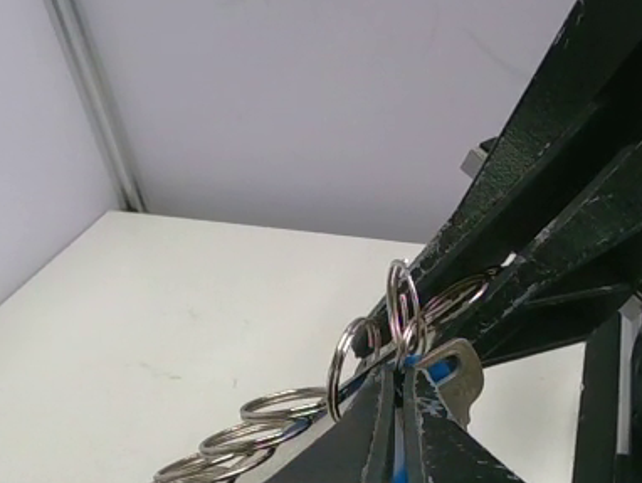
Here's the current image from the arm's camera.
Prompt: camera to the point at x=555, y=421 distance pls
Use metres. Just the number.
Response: 0.583

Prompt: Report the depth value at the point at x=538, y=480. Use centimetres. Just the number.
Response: 53.4

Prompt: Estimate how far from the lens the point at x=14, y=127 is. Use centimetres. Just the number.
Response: 84.8

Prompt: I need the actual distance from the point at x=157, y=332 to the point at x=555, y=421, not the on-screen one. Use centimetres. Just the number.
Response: 44.6

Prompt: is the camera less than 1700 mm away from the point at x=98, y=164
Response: yes

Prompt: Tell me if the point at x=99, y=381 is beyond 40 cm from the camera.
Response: yes

